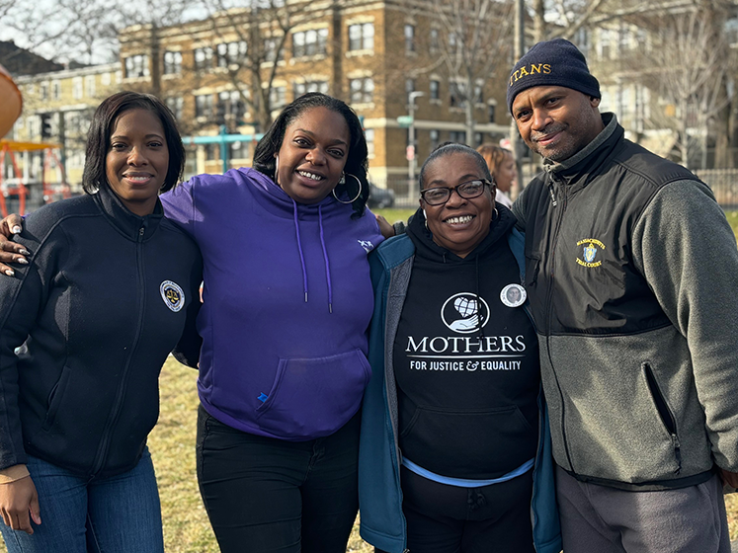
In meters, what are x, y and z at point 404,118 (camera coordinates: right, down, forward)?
(1.69, -7.53, 39.33)

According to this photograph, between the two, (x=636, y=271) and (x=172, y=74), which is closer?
(x=636, y=271)

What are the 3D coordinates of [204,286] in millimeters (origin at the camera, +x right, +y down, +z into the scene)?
(-622, 39, 3077)

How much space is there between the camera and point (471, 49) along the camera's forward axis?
2954 centimetres

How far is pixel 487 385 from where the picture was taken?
2945 mm

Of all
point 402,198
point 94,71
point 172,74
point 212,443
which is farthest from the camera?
point 94,71

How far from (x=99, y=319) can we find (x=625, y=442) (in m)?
1.73

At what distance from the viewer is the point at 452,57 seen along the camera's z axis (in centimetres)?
3366

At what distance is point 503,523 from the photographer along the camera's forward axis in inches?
119

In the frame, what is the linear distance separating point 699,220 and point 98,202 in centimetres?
193

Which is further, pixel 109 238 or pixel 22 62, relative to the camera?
pixel 22 62

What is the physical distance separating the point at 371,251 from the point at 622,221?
41.8 inches

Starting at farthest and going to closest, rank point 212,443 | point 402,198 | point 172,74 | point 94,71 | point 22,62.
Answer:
point 94,71 → point 172,74 → point 402,198 → point 22,62 → point 212,443

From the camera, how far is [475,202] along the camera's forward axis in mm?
3068

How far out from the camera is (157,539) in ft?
9.40

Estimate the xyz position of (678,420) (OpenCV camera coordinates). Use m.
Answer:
(0.97, 0.45, 2.60)

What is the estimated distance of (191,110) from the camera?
51996 mm

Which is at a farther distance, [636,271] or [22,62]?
[22,62]

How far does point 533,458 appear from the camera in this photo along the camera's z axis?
3.03 meters

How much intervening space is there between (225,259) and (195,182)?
41 centimetres

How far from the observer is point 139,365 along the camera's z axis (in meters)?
2.70

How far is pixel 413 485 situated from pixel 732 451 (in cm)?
109

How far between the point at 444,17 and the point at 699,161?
696 inches
